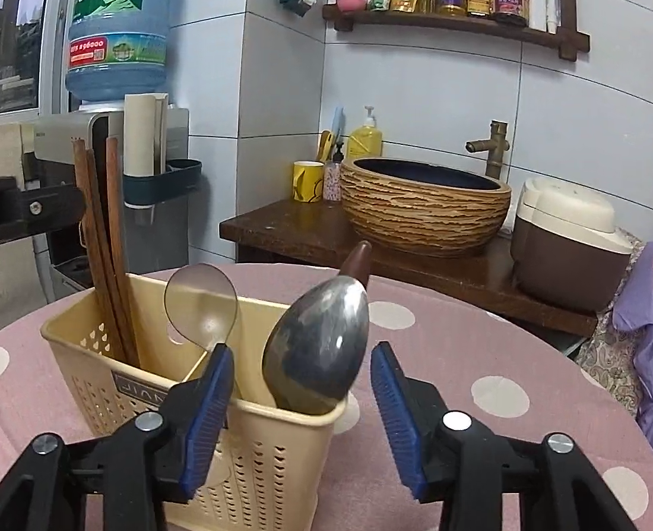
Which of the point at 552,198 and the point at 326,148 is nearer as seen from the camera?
the point at 552,198

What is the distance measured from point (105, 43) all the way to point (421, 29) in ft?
2.697

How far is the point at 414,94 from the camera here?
0.939m

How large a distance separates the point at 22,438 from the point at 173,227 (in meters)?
0.718

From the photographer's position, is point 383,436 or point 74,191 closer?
point 74,191

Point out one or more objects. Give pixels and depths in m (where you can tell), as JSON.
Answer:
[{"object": "metal spoon", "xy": [319, 345], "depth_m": 0.125}, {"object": "woven basin", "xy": [426, 208], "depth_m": 0.617}, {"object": "brown-handled utensil", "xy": [358, 259], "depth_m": 0.157}, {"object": "water dispenser", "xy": [117, 30]}, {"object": "pink dotted table", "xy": [479, 351], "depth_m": 0.414}, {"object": "clear spoon", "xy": [200, 303]}]

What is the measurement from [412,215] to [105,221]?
53.5 centimetres

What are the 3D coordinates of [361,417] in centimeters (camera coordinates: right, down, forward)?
(3.2, 13.6, 30.7)

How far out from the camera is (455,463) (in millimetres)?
68

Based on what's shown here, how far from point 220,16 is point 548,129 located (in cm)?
88.1

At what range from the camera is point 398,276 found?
63.5cm

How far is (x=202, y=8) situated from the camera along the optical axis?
67.9 cm

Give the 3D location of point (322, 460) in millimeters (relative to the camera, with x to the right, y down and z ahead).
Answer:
(-1, 79, 133)

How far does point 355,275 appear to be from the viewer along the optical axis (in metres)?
0.154

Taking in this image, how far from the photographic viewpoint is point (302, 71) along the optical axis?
91.7cm

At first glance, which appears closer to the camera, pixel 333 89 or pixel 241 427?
pixel 241 427

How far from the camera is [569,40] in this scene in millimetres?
645

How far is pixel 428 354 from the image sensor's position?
1.327ft
